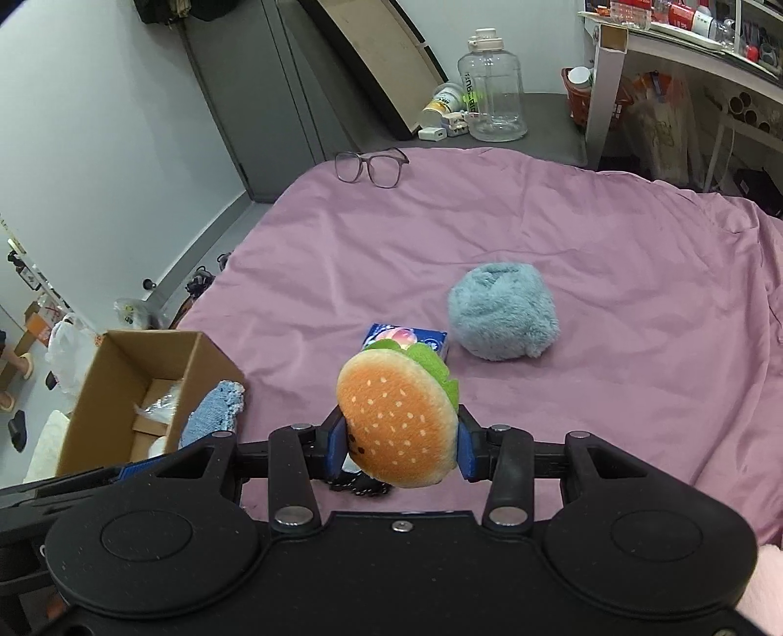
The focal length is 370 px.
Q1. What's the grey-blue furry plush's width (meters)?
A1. 0.084 meters

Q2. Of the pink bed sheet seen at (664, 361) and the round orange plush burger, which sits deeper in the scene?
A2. The pink bed sheet

